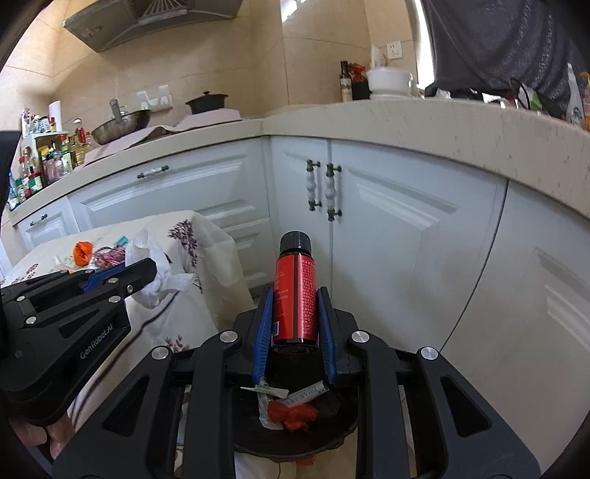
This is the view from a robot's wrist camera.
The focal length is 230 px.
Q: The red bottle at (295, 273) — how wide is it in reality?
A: 2.2 centimeters
